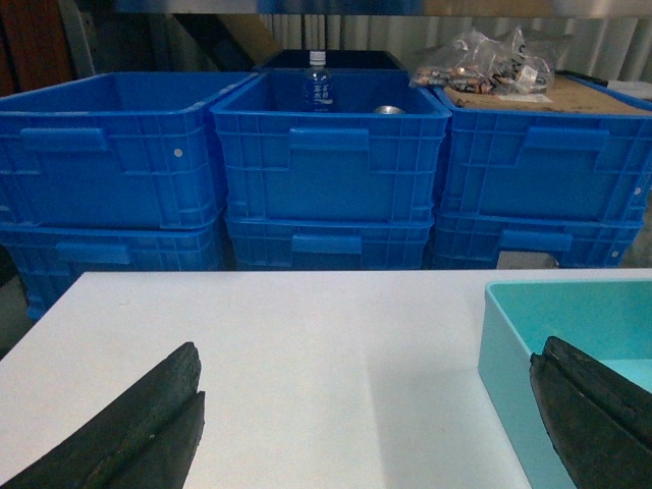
Is the camera more than 44 cm away from the surface at (84, 69)?
Answer:
yes
how far is the box at (499, 345) from the surface at (160, 429) in real life
Reply in plain English.
Answer:
About 32.9 cm apart.
Of the two, the box at (499, 345) and the surface at (160, 429), which is closest to the camera? Reply in plain English.
Answer:
The surface at (160, 429) is the nearer one.
Need depth of the surface at (277, 63) from the camera. Reply in plain English.
Answer:
I'd say 103.1 cm.
Which is closer to the camera if you compare the surface at (471, 193) and the surface at (96, 313)? Reply in plain English.
Answer:
It's the surface at (96, 313).
